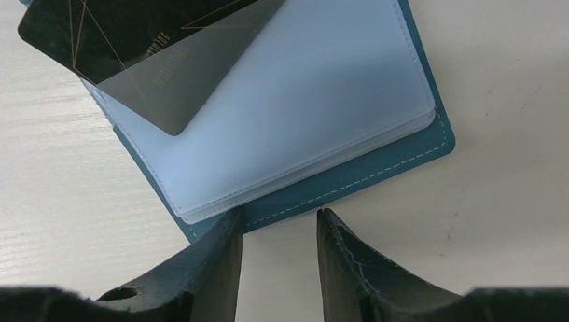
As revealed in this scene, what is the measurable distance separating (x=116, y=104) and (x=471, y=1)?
117mm

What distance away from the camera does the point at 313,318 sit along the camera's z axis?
175mm

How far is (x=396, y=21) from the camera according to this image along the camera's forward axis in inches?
4.74

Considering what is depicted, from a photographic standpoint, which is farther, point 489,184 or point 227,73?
point 489,184

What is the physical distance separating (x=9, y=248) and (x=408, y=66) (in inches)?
6.27

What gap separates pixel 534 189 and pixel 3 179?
7.85 inches

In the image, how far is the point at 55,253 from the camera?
155 millimetres

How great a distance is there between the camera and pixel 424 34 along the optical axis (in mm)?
133

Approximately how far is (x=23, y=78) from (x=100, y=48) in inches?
1.36

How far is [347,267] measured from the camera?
0.089 m

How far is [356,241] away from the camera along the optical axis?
0.108 meters

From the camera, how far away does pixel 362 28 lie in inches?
4.72

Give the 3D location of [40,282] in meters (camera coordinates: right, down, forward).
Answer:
(-0.098, 0.049, 0.159)

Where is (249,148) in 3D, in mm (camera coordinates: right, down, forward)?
(-11, -4, 132)

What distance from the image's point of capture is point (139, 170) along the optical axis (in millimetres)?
144

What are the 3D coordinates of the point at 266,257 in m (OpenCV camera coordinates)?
(-0.007, 0.039, 0.161)

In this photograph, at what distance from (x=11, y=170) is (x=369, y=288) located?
0.132 m

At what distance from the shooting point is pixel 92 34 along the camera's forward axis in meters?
0.114

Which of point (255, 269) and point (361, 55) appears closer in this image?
point (361, 55)

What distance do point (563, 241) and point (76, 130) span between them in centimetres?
19.6

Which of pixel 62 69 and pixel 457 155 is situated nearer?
pixel 62 69
